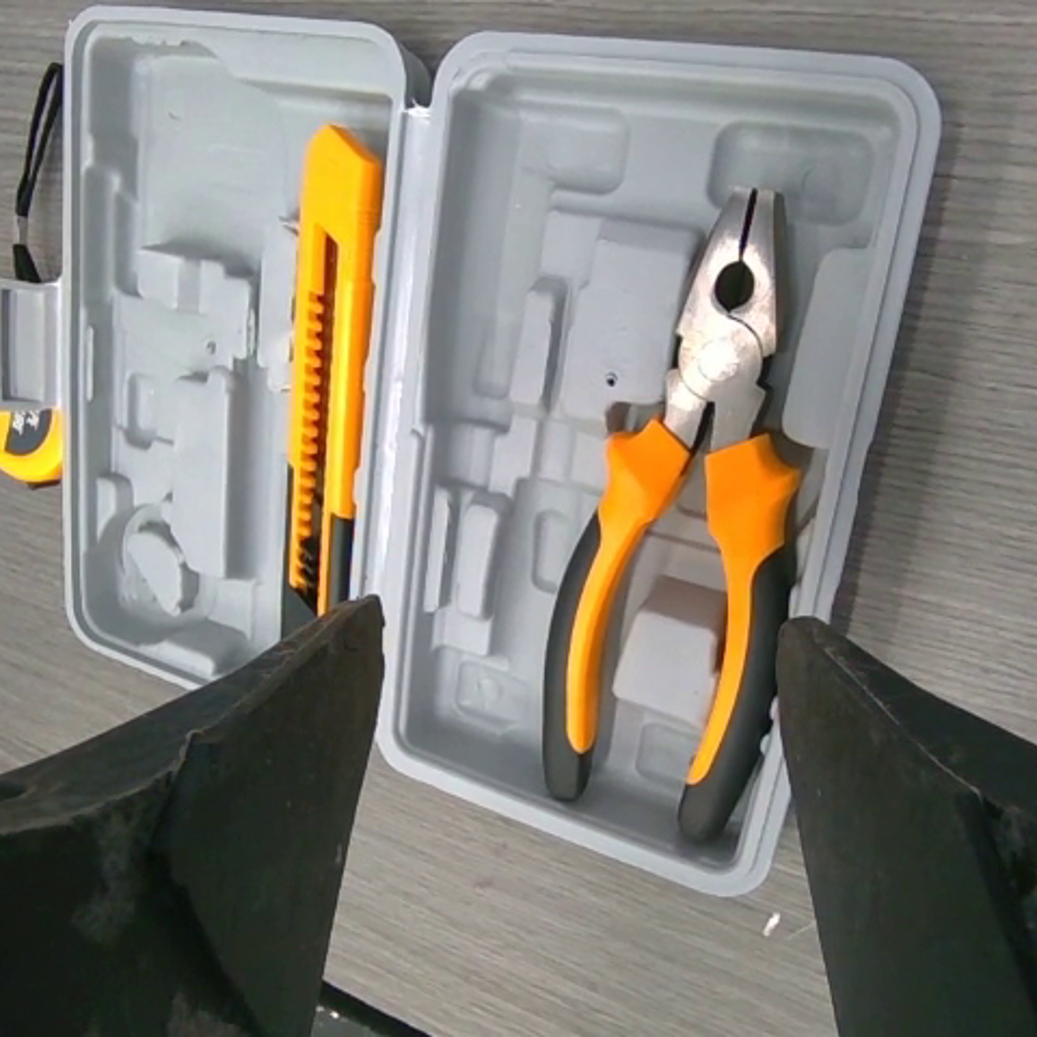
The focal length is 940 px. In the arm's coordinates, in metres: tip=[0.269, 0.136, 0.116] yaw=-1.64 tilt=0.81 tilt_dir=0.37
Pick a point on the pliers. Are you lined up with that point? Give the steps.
Pliers: pixel (726, 322)
Where the gripper would land if lowered vertically: (721, 541)
Offset right in the image ~ 0.000 m
Offset up in the image ~ 0.050 m
Image right, in the arm's axes = (cos(yaw), sin(yaw)) = (cos(-1.64), sin(-1.64)) = (-0.069, -0.998)
Image up, in the arm's axes = (-sin(yaw), cos(yaw)) = (0.998, -0.069)
Move = offset right * image right + offset up * image up = 0.000 * (-0.069, -0.998) + 0.050 * (0.998, -0.069) = (0.050, -0.003) m
Target = tip + move = (0.269, 0.136) + (0.050, -0.003) = (0.319, 0.133) m
Distance to move = sqrt(0.050**2 + (-0.003)**2) = 0.050 m
Lined up (within 0.02 m)? 0.050 >= 0.02, so no
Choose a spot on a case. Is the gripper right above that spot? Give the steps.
Case: pixel (573, 145)
Where the gripper would land if lowered vertically: (721, 541)
Offset right in the image ~ -0.046 m
Offset up in the image ~ 0.095 m
Image right, in the arm's axes = (cos(yaw), sin(yaw)) = (cos(-1.64), sin(-1.64)) = (-0.069, -0.998)
Image up, in the arm's axes = (-sin(yaw), cos(yaw)) = (0.998, -0.069)
Move = offset right * image right + offset up * image up = -0.046 * (-0.069, -0.998) + 0.095 * (0.998, -0.069) = (0.098, 0.039) m
Target = tip + move = (0.269, 0.136) + (0.098, 0.039) = (0.367, 0.175) m
Distance to move = sqrt(0.098**2 + 0.039**2) = 0.105 m
Lined up (within 0.02 m)? 0.105 >= 0.02, so no
